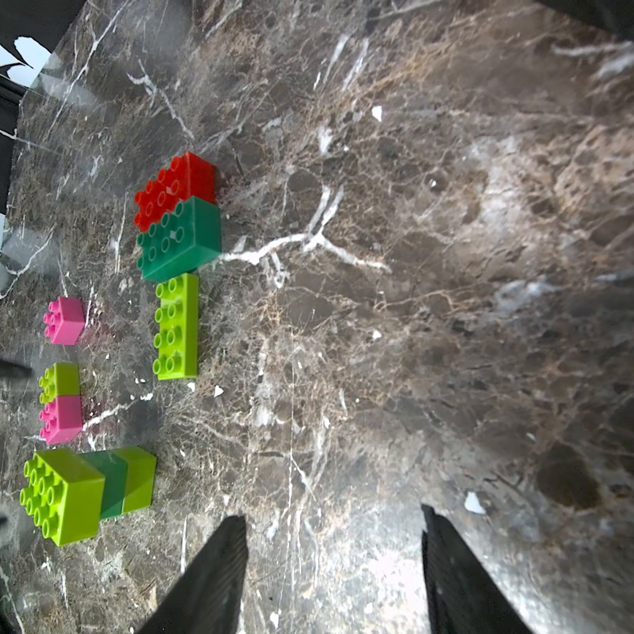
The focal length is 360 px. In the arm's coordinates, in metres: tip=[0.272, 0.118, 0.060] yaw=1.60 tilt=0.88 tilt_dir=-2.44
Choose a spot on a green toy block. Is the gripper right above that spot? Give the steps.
Green toy block: at (182, 243)
Spot straight below the gripper: (414, 489)
Error right in the picture ≈ -0.138 m
Error up in the picture ≈ 0.118 m
Picture right, in the arm's axes = (cos(yaw), sin(yaw)) = (cos(1.60), sin(1.60)) = (-0.029, 1.000)
Picture up, in the arm's axes = (-sin(yaw), cos(yaw)) = (-1.000, -0.029)
Move = error right × picture right + error up × picture up = -0.138 × (-0.029, 1.000) + 0.118 × (-1.000, -0.029) = (-0.114, -0.141) m
Target = tip + move = (0.272, 0.118) + (-0.114, -0.141) = (0.158, -0.023) m
Length of the move = √((-0.114)² + (-0.141)²) = 0.181 m
Lined up (within 0.02 m)? 0.181 ≥ 0.02, so no
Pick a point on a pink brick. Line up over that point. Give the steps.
Pink brick: at (65, 318)
Spot straight below the gripper: (414, 489)
Error right in the picture ≈ -0.341 m
Error up in the picture ≈ 0.099 m
Picture right, in the arm's axes = (cos(yaw), sin(yaw)) = (cos(1.60), sin(1.60)) = (-0.029, 1.000)
Picture up, in the arm's axes = (-sin(yaw), cos(yaw)) = (-1.000, -0.029)
Move = error right × picture right + error up × picture up = -0.341 × (-0.029, 1.000) + 0.099 × (-1.000, -0.029) = (-0.089, -0.344) m
Target = tip + move = (0.272, 0.118) + (-0.089, -0.344) = (0.183, -0.226) m
Length of the move = √((-0.089)² + (-0.344)²) = 0.355 m
Lined up before the move (within 0.02 m)? 0.355 ≥ 0.02, so no
